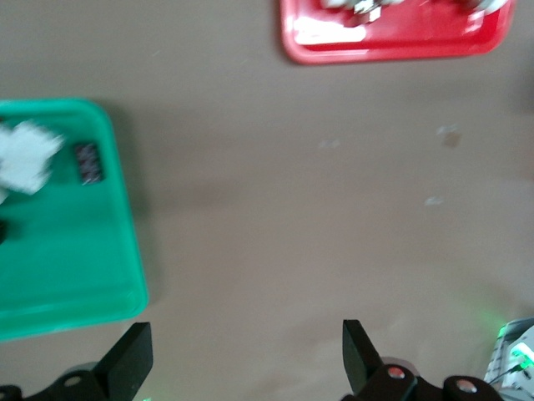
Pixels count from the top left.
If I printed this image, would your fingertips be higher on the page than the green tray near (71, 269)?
no
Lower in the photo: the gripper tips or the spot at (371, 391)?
the spot at (371, 391)
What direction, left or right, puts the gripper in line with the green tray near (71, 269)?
left
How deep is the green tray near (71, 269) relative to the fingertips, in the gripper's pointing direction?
about 0.316 metres
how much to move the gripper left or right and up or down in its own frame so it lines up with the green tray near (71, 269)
left: 0.290 metres and down: 0.065 metres
